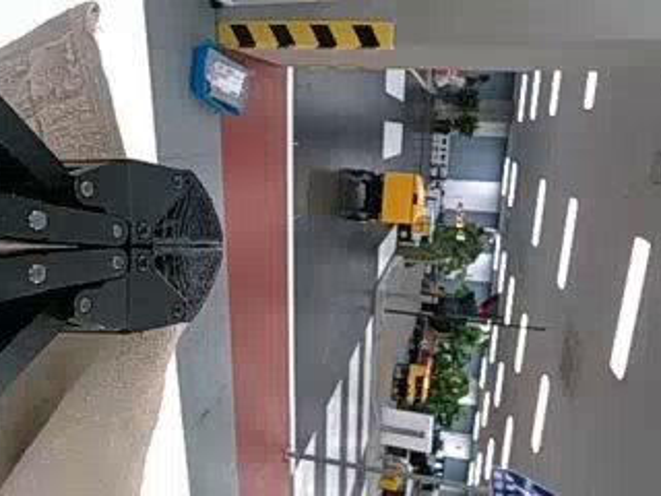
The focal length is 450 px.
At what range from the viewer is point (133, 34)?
45.1cm

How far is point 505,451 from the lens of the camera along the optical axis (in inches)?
346.81

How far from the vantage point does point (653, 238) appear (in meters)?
3.264

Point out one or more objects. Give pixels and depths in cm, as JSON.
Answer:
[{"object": "yellow vehicle", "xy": [403, 199], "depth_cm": 467.7}]

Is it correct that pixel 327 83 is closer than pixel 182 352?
No

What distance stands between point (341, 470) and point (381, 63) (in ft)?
15.634

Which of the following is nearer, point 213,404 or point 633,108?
point 213,404

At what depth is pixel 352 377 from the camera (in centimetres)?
564.3

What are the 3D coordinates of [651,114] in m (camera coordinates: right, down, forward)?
(2.684, -1.118, 3.473)

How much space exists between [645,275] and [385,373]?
5.460 meters

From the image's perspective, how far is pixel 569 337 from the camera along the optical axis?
17.488 ft

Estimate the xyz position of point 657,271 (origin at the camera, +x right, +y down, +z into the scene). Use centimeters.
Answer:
(249.4, 18.2, 316.9)

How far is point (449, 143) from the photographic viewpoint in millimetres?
14165

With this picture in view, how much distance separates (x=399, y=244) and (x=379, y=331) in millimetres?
2241

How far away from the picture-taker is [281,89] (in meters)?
2.810

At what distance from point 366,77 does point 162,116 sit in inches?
149.25

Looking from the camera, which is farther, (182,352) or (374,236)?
(374,236)

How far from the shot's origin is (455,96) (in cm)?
1335.1
